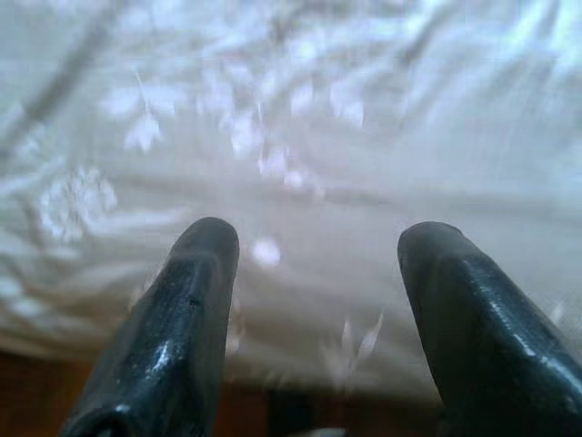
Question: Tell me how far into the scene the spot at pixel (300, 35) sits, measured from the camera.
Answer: Approximately 34.3 cm.

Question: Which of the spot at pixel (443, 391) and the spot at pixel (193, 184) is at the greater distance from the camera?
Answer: The spot at pixel (193, 184).

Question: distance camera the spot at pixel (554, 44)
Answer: Approximately 36.0 cm.

